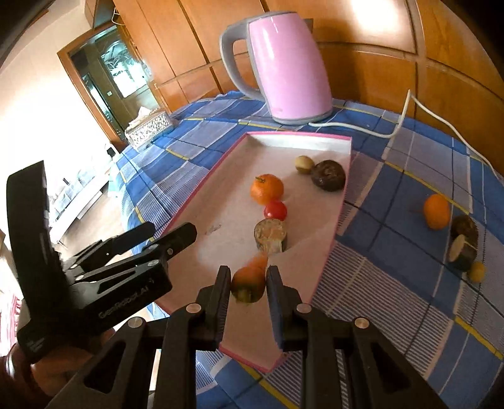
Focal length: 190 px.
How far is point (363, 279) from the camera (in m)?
0.156
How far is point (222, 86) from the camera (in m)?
0.700
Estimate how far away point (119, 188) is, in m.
0.476
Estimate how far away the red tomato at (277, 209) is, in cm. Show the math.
Real size ≈ 2.6 cm
Endpoints: (264, 207), (287, 211)
Size in pixels = √((287 − 264)² + (211 − 207)²) = 23 px
Depth = focal length × real size ÷ size in pixels = 190 × 2.6 ÷ 23 = 21.5 cm
